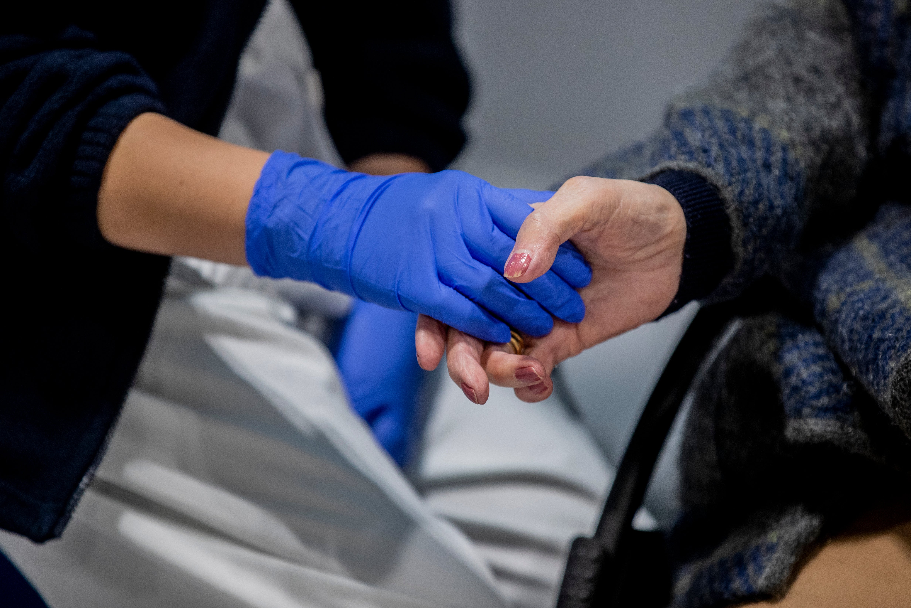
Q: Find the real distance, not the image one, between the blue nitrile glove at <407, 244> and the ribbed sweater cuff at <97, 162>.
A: ~20.3 cm
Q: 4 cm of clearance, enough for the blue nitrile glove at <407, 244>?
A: No
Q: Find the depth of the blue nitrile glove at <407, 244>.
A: ~52.0 cm
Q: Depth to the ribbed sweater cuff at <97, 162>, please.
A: ~52.0 cm
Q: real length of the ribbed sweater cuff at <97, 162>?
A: ~9.7 cm
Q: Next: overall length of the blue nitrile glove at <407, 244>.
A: ~21.6 cm
